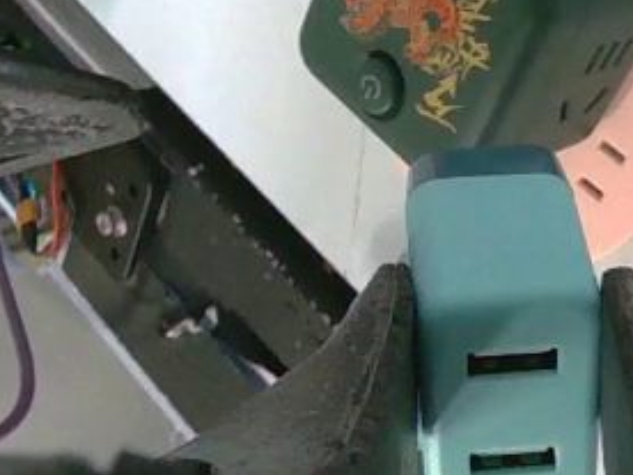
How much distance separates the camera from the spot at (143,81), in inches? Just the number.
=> 17
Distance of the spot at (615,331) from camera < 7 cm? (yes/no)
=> No
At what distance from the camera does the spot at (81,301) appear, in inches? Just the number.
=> 21
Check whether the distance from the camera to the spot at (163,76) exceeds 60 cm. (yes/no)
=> No
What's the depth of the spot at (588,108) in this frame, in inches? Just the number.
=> 9
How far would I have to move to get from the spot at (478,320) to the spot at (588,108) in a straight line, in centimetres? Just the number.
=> 12
